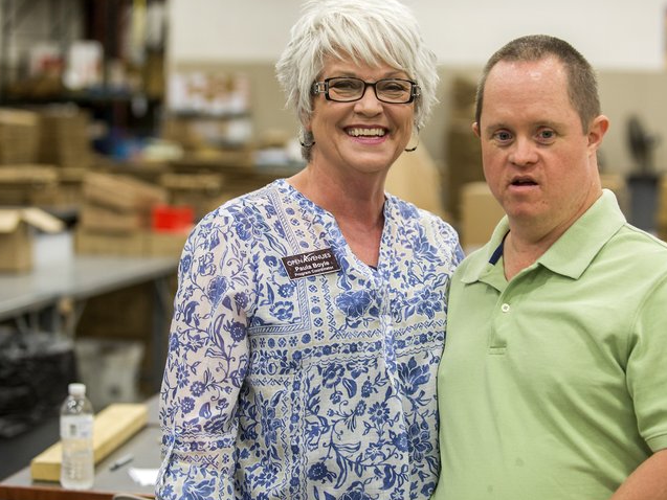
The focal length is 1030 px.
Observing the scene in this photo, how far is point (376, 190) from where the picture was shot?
5.93 feet

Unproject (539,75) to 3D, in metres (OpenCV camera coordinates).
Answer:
(0.30, -0.25, 1.49)

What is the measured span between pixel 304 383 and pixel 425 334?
233 millimetres

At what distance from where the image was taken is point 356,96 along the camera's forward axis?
5.48 feet

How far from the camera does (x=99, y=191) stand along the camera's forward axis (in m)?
5.66

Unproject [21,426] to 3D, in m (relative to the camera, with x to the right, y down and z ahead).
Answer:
(-0.91, 0.52, 3.03)

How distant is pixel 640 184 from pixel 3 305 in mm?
7396

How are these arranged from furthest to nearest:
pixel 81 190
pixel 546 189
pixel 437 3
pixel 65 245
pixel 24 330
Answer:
1. pixel 437 3
2. pixel 81 190
3. pixel 65 245
4. pixel 24 330
5. pixel 546 189

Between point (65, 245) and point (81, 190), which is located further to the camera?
point (81, 190)

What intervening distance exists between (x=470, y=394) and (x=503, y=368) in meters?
0.09

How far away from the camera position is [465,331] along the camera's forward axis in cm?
165

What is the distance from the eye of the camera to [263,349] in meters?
1.63

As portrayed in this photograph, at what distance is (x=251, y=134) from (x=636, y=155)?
3.77 m

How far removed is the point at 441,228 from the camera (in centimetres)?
193

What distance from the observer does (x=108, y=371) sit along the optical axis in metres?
5.23

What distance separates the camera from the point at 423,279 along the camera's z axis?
1.78 meters

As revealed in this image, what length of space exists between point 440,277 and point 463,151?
668 centimetres

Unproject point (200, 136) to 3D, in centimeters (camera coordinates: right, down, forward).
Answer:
(-127, -108, 983)

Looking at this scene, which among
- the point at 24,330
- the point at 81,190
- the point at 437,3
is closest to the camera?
the point at 24,330

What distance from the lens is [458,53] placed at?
1017 centimetres

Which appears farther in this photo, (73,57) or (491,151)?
(73,57)

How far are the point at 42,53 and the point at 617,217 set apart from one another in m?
9.70

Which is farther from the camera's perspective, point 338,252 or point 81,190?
point 81,190
